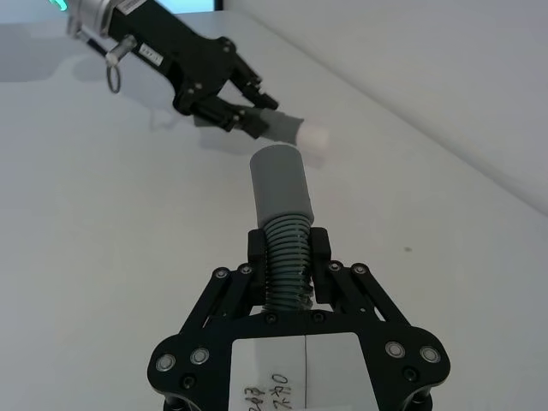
Tell me the depth offset from the spot at (519, 368) to the spot at (354, 78). [metres]
Approx. 0.289 m.
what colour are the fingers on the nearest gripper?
black
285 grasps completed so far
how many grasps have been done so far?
285 grasps
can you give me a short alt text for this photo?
two robot grippers, each holding a part above a pale surface.
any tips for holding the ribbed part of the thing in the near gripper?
grip gently, don't crush the ridges
Can you tell how far the point seen at (279, 183) is from the camera? [metres]
Approx. 0.172 m.
